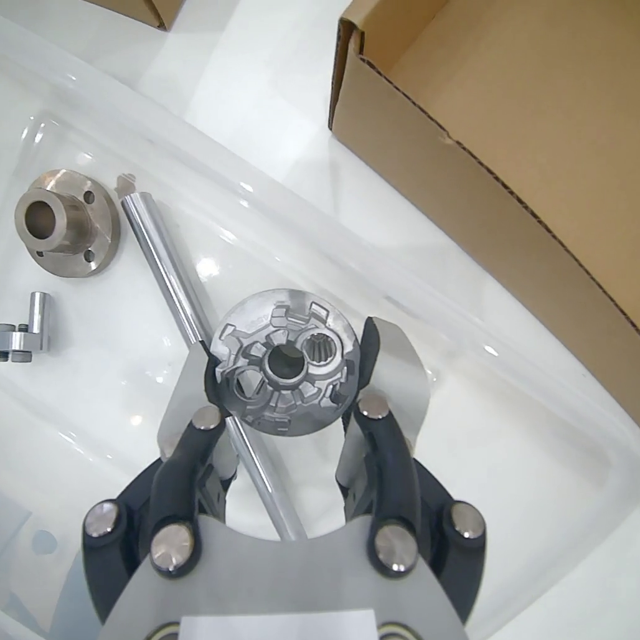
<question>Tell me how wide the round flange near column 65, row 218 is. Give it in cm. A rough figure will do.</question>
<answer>Roughly 5 cm.</answer>
